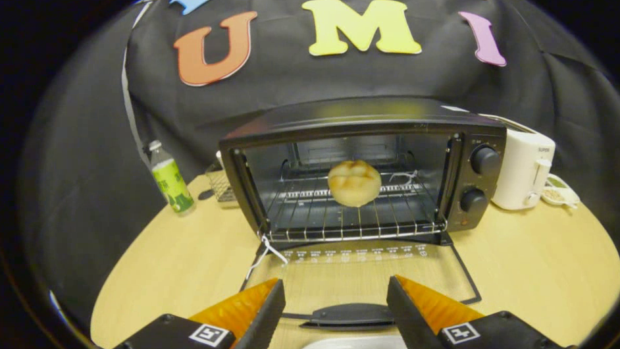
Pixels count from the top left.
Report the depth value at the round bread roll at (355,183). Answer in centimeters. 24.3 centimeters
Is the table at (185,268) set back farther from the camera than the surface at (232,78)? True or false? False
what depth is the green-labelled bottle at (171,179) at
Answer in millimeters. 398 millimeters
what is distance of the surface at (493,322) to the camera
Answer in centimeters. 4.2 centimeters
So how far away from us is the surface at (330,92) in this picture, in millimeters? 552 millimeters
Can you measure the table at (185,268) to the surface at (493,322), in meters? 0.382 meters
